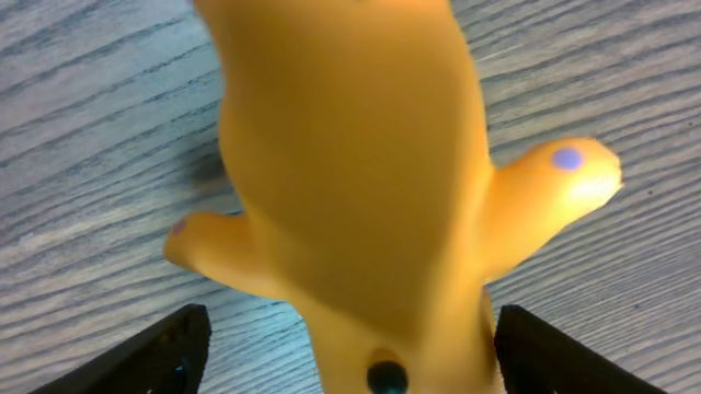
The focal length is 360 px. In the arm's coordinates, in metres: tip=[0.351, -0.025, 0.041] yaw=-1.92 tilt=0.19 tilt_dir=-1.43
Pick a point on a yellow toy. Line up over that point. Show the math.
Yellow toy: pixel (352, 164)
Going straight down, the gripper lands at: (346, 325)
Error right in the picture ≈ 0.001 m
Error up in the picture ≈ 0.044 m
Picture right, in the arm's axes = (cos(yaw), sin(yaw)) = (cos(-1.92), sin(-1.92)) = (-0.342, -0.940)
Picture up, in the arm's axes = (-sin(yaw), cos(yaw)) = (0.940, -0.342)
Move = error right * picture right + error up * picture up = 0.001 * (-0.342, -0.940) + 0.044 * (0.940, -0.342) = (0.041, -0.016) m
Target = tip + move = (0.351, -0.025) + (0.041, -0.016) = (0.392, -0.041) m
Distance to move = sqrt(0.041^2 + (-0.016)^2) = 0.044 m
Lined up to begin with (within 0.02 m)? 0.044 >= 0.02, so no
